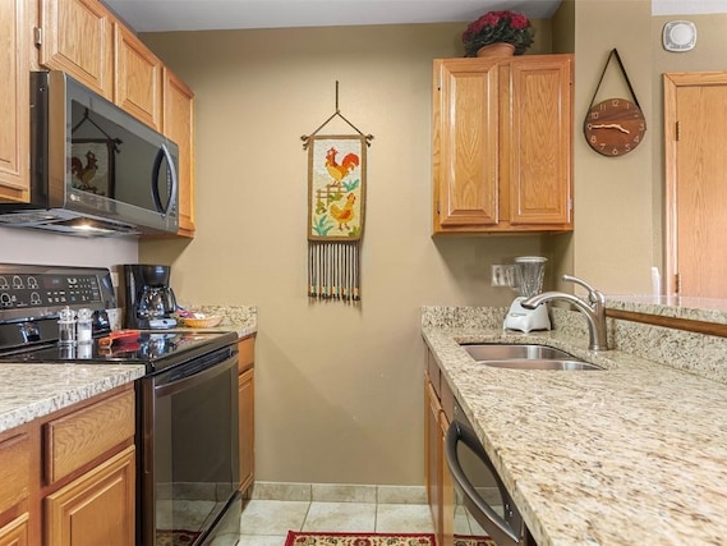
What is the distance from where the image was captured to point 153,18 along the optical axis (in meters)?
2.33

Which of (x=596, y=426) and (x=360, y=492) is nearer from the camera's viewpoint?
(x=596, y=426)

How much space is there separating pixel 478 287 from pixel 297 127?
1.31 meters

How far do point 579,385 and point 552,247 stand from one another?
1517 millimetres

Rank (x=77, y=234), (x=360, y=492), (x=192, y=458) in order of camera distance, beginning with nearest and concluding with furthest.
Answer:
(x=192, y=458)
(x=77, y=234)
(x=360, y=492)

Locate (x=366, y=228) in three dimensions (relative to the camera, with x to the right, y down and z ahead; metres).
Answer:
(0.01, -0.24, 2.42)

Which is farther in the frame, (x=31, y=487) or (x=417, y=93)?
(x=417, y=93)

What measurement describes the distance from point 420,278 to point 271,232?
852 mm

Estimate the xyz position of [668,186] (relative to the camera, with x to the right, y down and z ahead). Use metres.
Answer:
(1.58, -0.45, 2.33)

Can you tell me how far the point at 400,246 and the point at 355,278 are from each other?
0.30 m

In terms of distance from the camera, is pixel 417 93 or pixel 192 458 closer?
pixel 192 458

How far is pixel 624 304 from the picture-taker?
1501mm

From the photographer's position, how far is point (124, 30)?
1803 millimetres

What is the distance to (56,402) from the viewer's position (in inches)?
37.2

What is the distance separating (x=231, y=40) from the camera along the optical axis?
2.44 m

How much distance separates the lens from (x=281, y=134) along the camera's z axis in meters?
2.45

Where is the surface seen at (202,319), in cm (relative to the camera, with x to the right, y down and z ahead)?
(-80, 23, 223)

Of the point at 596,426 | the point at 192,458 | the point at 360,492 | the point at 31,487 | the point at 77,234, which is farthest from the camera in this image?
the point at 360,492

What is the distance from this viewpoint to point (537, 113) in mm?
2080

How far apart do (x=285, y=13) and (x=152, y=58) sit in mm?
715

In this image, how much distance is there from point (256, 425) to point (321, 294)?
80cm

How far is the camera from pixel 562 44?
7.31ft

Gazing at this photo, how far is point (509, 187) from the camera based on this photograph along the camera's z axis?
2.09 meters
